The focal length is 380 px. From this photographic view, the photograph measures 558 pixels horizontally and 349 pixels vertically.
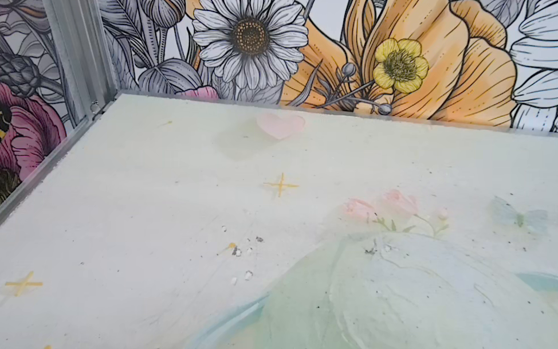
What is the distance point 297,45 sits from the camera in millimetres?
430

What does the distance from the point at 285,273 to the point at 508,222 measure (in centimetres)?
18.6

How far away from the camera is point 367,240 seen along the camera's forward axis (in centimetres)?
28.9

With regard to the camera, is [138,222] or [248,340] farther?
[138,222]

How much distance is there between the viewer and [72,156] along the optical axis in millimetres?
355

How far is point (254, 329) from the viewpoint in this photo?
23.2 cm

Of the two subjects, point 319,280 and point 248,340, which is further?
point 319,280

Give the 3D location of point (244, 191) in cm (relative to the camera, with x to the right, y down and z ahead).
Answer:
(-2.9, 1.4, 33.0)

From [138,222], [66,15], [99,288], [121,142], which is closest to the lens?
[99,288]

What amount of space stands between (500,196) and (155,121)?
331 mm

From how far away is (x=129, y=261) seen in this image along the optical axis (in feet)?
0.89

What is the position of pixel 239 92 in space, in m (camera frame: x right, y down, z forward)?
(-0.048, -0.091, 0.470)

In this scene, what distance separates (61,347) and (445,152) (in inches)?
13.66

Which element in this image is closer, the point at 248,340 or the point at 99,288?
the point at 248,340

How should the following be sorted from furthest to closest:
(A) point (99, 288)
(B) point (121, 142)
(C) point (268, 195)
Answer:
1. (B) point (121, 142)
2. (C) point (268, 195)
3. (A) point (99, 288)

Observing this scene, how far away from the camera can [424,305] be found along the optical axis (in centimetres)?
24.8

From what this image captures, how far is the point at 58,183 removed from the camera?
0.33 meters

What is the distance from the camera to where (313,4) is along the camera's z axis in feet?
1.33

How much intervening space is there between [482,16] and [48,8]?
0.44 meters

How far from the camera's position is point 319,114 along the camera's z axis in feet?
1.37

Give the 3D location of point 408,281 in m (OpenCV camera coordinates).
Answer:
(0.088, 0.068, 0.261)

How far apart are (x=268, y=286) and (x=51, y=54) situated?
0.35 metres

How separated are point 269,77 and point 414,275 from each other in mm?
276
